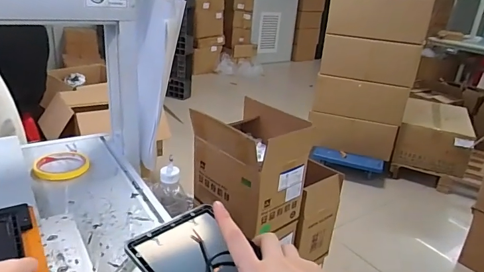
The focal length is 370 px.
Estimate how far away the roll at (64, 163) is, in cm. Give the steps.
Edge pixels: (31, 169), (90, 163)
Real size: about 10.6 cm
Size in the image = sqrt((90 - 31)^2 + (169 - 163)^2) = 59 px
Distance from the camera = focal length * real size / size in the image = 370 * 10.6 / 59 = 66.5 cm
